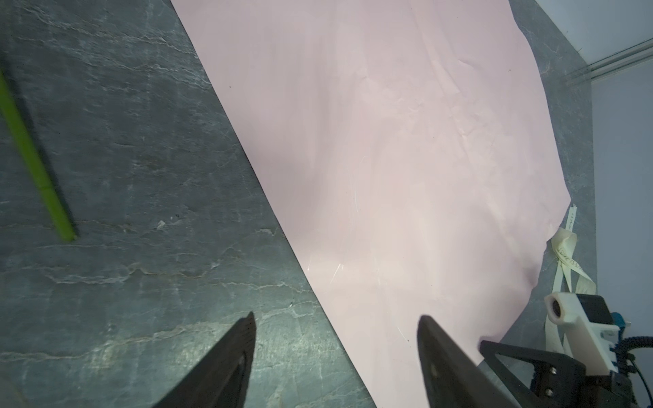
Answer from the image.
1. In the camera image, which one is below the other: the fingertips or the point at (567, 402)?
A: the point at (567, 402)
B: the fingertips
A
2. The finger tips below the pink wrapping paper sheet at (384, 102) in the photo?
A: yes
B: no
A
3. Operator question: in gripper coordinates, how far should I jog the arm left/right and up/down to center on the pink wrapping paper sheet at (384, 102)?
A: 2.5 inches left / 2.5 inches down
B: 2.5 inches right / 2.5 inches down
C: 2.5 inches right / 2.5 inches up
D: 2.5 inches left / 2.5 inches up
C
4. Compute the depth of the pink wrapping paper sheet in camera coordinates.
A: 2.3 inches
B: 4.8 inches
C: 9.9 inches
C
